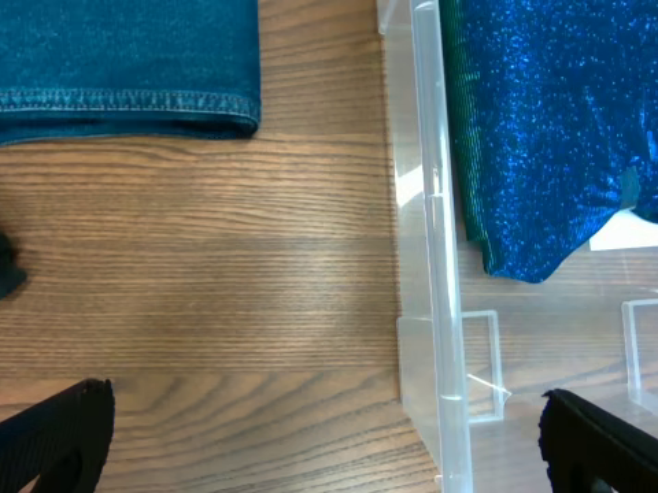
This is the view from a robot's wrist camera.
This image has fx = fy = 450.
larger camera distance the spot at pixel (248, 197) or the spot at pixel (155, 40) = the spot at pixel (248, 197)
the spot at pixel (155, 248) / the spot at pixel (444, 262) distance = 19.7cm
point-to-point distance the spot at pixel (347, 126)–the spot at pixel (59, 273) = 21.5cm
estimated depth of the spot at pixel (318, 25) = 31.6cm
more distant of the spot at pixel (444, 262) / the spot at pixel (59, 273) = the spot at pixel (59, 273)
